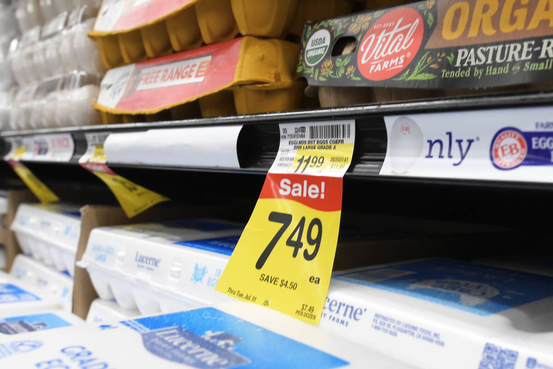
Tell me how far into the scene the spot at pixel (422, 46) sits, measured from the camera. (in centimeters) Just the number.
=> 52.5
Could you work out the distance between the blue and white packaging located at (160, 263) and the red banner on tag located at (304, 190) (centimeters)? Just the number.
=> 20.0
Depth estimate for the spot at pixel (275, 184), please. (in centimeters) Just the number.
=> 60.3
